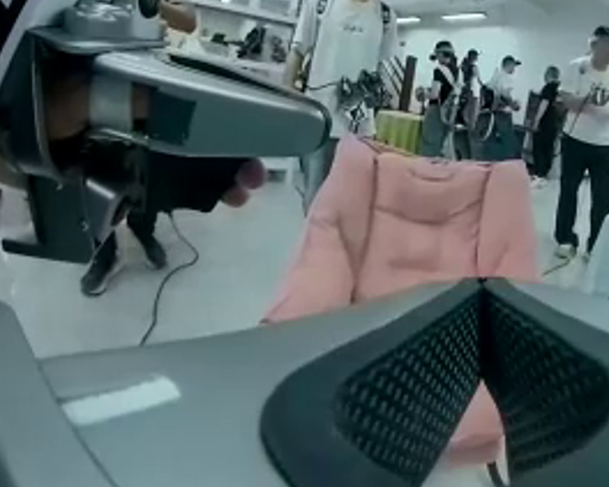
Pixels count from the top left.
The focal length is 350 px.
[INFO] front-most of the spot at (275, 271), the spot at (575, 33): spot at (275, 271)
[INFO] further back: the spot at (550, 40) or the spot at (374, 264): spot at (550, 40)
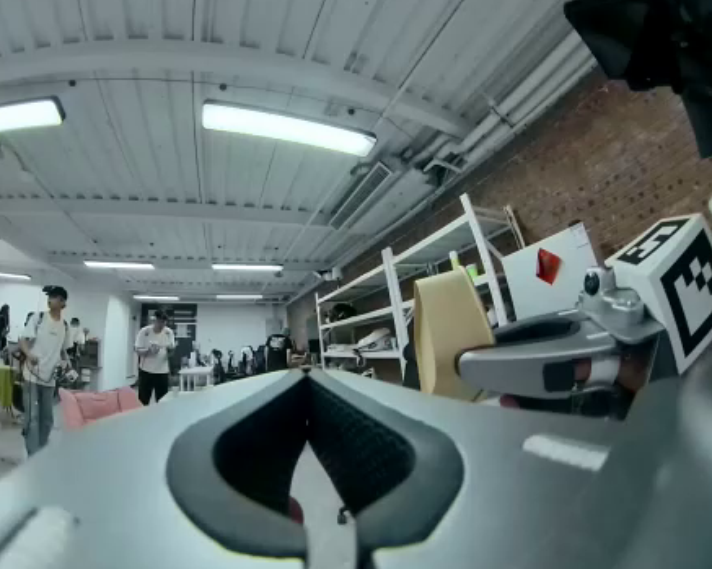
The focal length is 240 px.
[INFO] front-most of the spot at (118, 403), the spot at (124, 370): spot at (118, 403)
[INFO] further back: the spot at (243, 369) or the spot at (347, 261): spot at (243, 369)
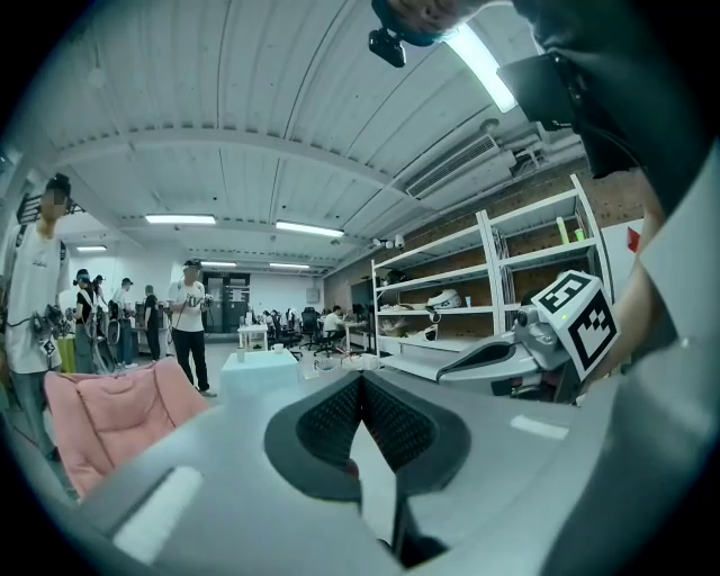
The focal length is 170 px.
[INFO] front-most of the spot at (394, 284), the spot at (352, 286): spot at (394, 284)
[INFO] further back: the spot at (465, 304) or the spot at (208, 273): spot at (208, 273)
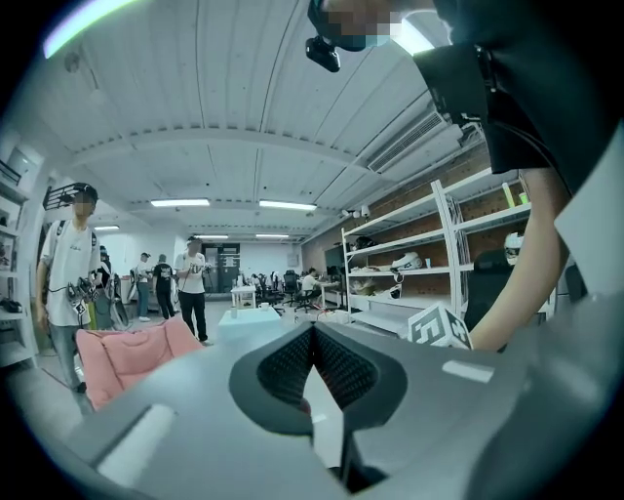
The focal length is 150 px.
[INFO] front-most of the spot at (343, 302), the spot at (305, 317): spot at (305, 317)
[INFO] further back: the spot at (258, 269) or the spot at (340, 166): spot at (258, 269)
